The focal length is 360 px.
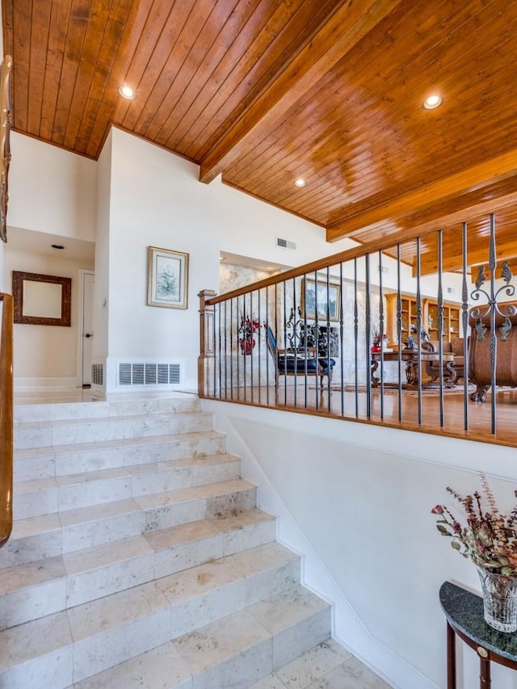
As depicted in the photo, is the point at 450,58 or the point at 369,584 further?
the point at 450,58

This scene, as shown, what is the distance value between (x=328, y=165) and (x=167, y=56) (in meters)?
2.47

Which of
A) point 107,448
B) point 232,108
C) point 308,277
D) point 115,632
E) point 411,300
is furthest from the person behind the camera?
point 411,300

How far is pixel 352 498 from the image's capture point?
1.92m

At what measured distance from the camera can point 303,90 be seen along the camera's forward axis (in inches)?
126

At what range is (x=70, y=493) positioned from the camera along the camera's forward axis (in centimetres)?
215

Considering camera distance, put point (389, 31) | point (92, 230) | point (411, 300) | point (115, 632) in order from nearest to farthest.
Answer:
point (115, 632) → point (389, 31) → point (92, 230) → point (411, 300)

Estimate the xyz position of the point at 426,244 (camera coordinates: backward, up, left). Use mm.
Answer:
(-7238, 2030, -3414)

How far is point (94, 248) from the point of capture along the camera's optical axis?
16.9 feet

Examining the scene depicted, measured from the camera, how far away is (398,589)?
1.69 m

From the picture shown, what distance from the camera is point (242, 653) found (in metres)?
1.67

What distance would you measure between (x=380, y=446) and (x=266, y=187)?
4916mm

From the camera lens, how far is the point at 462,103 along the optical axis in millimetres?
3662

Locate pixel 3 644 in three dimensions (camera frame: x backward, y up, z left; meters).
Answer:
(-1.48, -1.24, 1.06)

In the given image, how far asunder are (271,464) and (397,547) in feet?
3.33

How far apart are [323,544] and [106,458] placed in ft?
5.04

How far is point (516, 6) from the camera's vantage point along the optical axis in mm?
2699

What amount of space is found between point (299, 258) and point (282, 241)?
454mm

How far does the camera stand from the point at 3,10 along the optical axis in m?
2.88

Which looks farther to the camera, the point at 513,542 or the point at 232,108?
the point at 232,108

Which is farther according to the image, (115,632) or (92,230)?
(92,230)

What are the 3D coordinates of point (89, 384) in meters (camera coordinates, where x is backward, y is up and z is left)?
(-5.82, -0.66, 2.76)

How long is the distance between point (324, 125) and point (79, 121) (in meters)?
2.91
